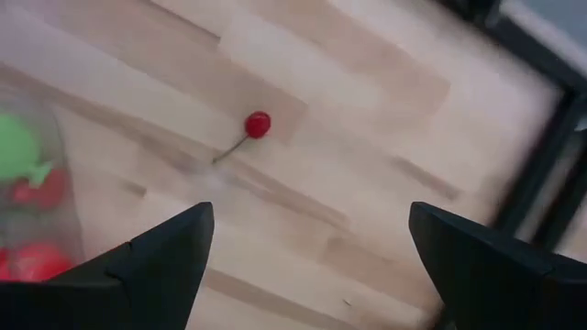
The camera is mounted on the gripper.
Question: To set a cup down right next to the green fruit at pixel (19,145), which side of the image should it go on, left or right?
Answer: left

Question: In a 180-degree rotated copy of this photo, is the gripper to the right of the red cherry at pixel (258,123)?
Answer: no

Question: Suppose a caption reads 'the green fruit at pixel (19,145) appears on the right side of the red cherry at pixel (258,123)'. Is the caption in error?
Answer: yes

